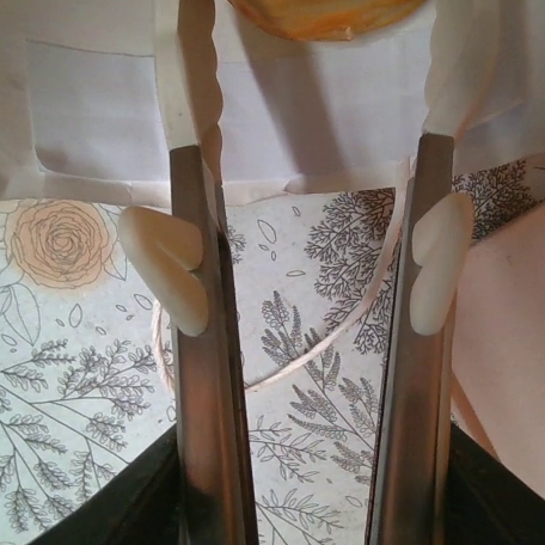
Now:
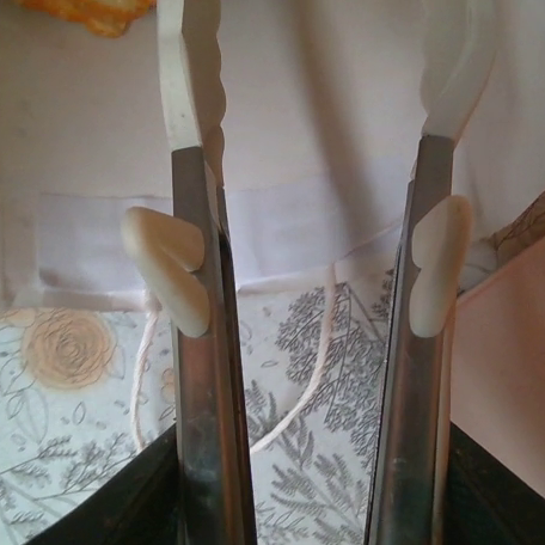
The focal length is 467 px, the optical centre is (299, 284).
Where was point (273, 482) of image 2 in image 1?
[291, 402]
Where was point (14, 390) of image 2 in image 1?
[1, 285]
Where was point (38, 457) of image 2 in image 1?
[32, 360]
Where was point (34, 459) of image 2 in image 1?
[27, 362]
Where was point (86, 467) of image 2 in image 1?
[86, 374]
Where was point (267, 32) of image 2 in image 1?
out of view
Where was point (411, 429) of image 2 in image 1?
on the gripper
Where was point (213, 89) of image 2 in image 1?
on the gripper
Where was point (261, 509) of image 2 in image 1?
[276, 429]
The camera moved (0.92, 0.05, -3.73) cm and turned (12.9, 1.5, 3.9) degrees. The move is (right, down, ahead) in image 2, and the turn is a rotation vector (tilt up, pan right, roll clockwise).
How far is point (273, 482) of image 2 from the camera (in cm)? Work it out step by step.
Match in image 1: (291, 402)
Lens distortion: small
Corrected for the turn = (291, 402) rotated by (-12.9, -1.5, -3.9) degrees = (290, 524)
Shift in y = 524 - 482 = 42 px
Pixels from centre = 524 - 284 = 240 px
Depth = (focal length * move down - pixels from centre * move ahead) / shift = (467 * 0.05 - 240 * (-3.73)) / 42 = (23.35 - (-895.2)) / 42 = 918.55 / 42 = 21.9 cm
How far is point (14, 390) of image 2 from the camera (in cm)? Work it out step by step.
Match in image 1: (1, 285)
Lens distortion: small
Corrected for the turn = (1, 285) rotated by (-12.9, -1.5, -3.9) degrees = (-22, 415)
Shift in x = -22 - 14 = -36 px
Pixels from centre = -22 - 299 = -321 px
Depth = (focal length * move right - pixels from centre * move ahead) / shift = (467 * 0.92 - (-321) * (-3.73)) / (-36) = (429.64 - 1197.33) / (-36) = -767.69 / (-36) = 21.3 cm
